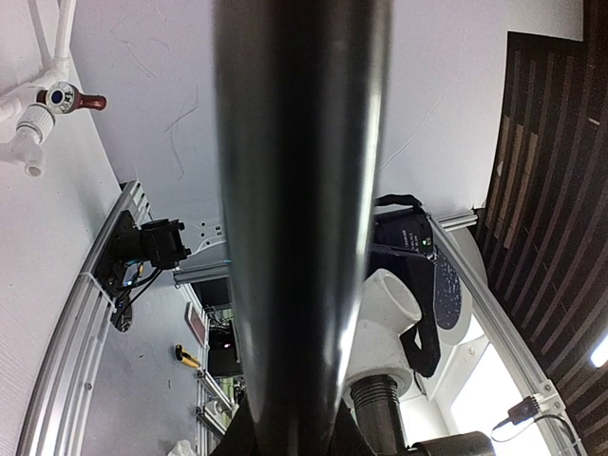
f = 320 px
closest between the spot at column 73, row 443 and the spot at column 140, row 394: The spot at column 73, row 443.
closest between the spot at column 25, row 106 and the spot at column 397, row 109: The spot at column 25, row 106.
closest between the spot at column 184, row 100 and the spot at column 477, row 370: The spot at column 184, row 100.
